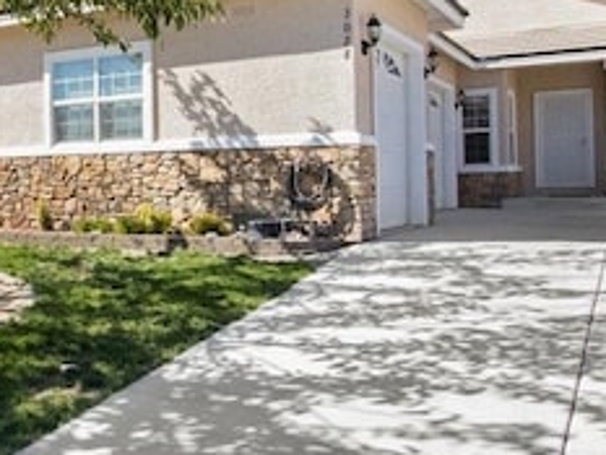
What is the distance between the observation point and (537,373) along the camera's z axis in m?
5.76

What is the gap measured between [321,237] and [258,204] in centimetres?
115

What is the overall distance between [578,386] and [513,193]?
1484cm

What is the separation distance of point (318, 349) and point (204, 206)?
582 centimetres

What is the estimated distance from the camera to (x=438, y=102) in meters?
17.1

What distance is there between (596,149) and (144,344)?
16.4 meters

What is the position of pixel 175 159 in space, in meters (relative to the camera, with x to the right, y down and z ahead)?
(-1.90, -1.01, 11.74)

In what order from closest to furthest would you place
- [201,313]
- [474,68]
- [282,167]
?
[201,313]
[282,167]
[474,68]

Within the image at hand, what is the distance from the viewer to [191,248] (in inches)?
410

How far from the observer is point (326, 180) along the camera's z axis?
1107cm

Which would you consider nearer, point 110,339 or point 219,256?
point 110,339

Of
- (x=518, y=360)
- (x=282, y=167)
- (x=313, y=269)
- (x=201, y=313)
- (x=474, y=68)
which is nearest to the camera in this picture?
(x=518, y=360)

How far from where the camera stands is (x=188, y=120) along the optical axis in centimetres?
1168

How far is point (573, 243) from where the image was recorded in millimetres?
12162

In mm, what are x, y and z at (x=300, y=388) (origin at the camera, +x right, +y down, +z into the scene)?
(-53, 1010, 5237)

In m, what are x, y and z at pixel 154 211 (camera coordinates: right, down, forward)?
(-2.17, -0.22, 11.47)

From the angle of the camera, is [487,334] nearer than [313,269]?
Yes

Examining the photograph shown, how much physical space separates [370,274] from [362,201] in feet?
7.29

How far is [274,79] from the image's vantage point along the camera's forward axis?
11.3 m

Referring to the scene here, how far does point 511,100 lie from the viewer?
65.5 feet

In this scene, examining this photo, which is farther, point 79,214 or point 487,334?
point 79,214

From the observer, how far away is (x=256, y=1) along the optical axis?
1127cm

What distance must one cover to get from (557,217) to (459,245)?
18.2 ft
